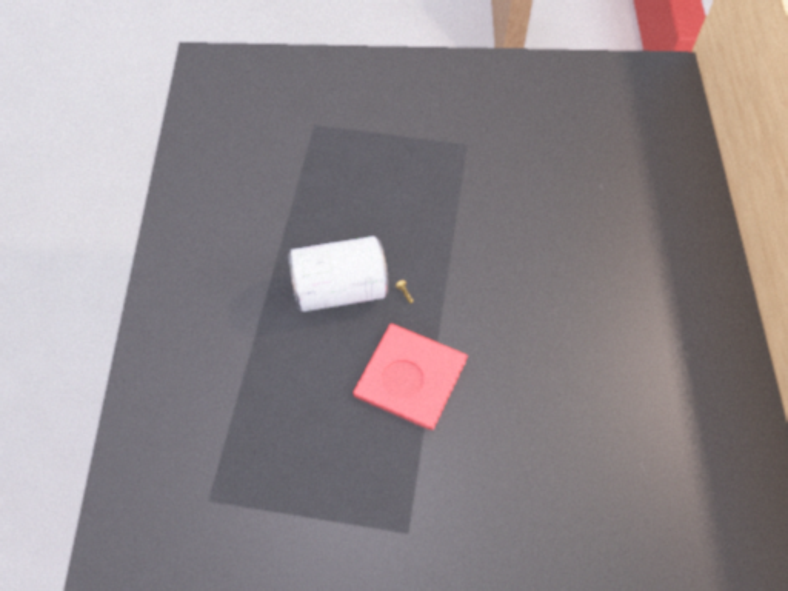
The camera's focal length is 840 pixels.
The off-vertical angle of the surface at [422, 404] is 89 deg.
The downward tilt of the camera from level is 59 deg.
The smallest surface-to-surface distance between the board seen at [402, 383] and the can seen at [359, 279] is 3 centimetres.
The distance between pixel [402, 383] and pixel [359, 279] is 13 centimetres.
